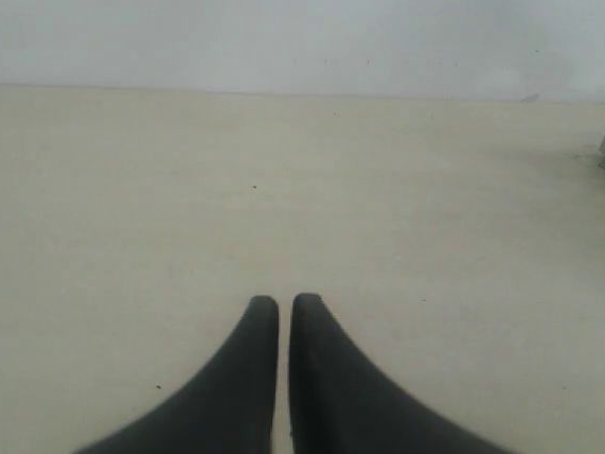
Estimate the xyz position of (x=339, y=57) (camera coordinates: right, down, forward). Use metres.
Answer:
(0.046, -0.208, 0.640)

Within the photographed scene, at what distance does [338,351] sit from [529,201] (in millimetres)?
457

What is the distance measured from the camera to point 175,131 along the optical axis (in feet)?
1.862

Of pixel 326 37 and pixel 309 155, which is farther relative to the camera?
pixel 326 37

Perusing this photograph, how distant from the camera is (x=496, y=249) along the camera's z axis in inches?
16.98

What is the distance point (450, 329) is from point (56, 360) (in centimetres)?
25.0

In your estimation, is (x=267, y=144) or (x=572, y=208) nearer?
(x=572, y=208)

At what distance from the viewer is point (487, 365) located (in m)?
0.334

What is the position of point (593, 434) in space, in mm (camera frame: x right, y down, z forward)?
(161, 115, 300)

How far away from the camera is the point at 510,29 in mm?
631

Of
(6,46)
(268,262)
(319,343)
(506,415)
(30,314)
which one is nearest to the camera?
(319,343)

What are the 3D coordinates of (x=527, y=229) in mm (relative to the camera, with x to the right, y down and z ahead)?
(193, 2, 458)

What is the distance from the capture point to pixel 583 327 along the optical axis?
0.367 m

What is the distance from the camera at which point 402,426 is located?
0.066m

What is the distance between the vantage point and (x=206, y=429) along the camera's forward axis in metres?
0.063

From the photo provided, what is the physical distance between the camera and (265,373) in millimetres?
82

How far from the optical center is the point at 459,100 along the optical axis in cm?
68.8

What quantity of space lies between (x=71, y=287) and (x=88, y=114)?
29.4cm

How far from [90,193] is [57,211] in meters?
0.035

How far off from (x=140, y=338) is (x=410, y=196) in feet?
0.906

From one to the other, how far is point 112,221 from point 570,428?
0.352 m

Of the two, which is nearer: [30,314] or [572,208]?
[30,314]

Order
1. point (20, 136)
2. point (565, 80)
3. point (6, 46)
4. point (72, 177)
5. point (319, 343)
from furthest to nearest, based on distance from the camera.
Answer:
1. point (565, 80)
2. point (6, 46)
3. point (20, 136)
4. point (72, 177)
5. point (319, 343)
